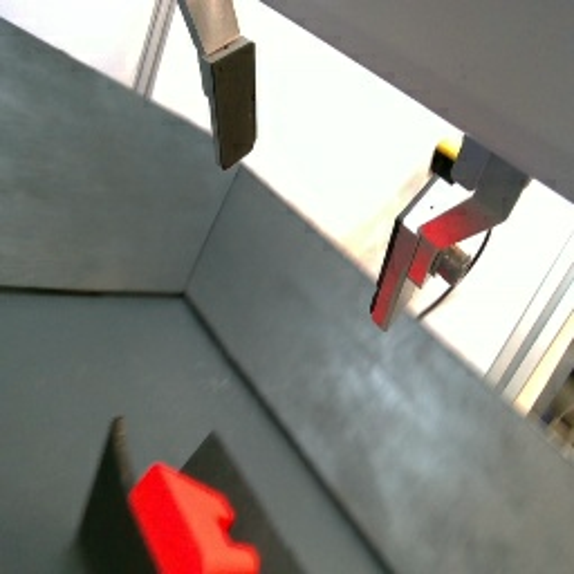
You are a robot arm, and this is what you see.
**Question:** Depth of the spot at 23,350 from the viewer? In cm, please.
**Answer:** Around 29.9 centimeters

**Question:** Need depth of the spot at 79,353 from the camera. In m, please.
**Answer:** Around 0.331 meters

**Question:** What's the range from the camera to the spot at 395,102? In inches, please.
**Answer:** Around 22.5 inches

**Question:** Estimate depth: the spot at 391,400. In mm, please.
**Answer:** Around 407 millimeters

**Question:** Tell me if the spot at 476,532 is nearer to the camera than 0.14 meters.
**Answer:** Nope

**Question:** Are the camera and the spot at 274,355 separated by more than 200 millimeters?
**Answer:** Yep

